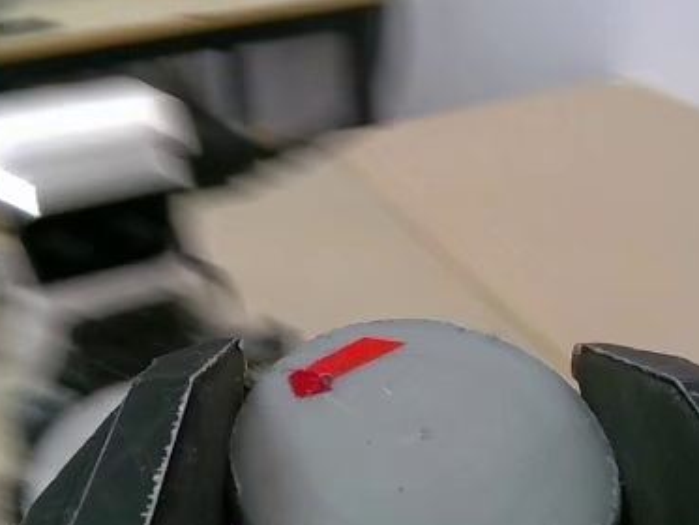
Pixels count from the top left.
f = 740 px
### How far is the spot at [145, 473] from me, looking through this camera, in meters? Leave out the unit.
0.064

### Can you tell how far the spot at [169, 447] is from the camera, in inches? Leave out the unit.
2.6

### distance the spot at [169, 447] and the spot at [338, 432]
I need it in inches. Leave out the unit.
1.0

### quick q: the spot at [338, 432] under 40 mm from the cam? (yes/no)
No.

